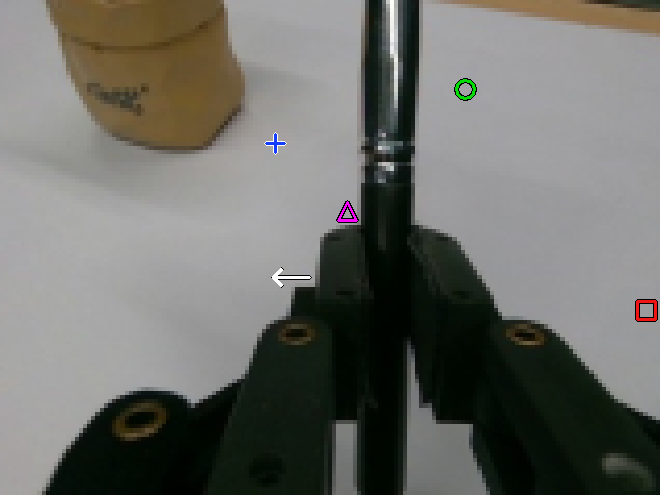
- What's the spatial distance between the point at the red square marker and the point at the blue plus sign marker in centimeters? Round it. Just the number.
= 18
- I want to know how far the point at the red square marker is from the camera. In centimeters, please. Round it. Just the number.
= 16
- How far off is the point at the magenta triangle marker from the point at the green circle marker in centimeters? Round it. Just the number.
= 12
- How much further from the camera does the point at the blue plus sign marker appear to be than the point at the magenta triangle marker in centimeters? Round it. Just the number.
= 4
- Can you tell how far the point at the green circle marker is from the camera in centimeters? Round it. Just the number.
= 26
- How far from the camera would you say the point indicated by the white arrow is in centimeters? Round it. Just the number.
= 18
